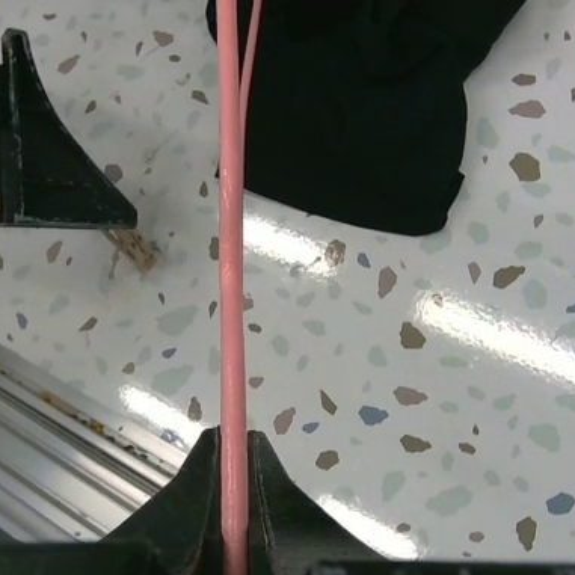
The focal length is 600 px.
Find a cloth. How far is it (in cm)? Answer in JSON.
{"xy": [358, 109], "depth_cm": 38.4}
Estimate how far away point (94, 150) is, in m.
0.484
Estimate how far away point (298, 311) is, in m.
0.414
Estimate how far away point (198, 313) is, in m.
0.439
